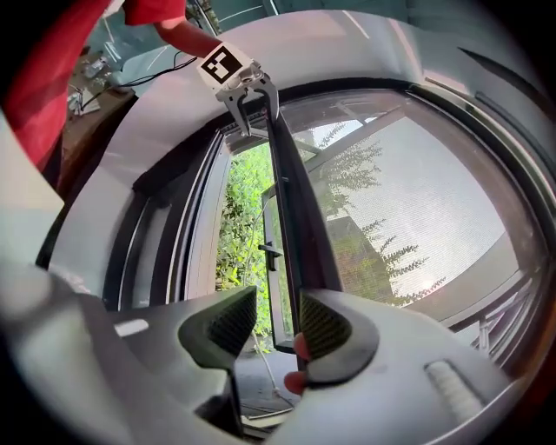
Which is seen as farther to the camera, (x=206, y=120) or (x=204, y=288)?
(x=206, y=120)

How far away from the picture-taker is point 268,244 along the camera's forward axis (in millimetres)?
529

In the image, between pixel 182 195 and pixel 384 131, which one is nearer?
pixel 182 195

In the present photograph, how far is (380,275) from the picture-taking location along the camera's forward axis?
289 millimetres

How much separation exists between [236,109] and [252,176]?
640mm

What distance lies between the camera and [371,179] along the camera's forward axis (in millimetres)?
375

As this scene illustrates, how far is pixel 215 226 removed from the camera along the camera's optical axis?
33.0cm

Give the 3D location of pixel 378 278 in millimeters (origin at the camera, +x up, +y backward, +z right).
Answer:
(-151, -291, 278)

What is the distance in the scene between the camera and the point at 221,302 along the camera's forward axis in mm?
77

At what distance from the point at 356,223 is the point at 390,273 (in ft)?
0.568

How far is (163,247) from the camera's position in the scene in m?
0.198

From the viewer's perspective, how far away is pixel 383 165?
0.353 metres

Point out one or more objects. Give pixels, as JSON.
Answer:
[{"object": "bar", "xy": [299, 227]}]

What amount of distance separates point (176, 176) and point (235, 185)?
31.1cm

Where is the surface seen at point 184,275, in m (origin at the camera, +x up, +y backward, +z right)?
(-0.079, -0.170, -0.137)

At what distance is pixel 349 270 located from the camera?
0.347 meters

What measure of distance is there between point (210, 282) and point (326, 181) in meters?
0.502

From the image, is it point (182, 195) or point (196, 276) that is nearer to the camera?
point (196, 276)
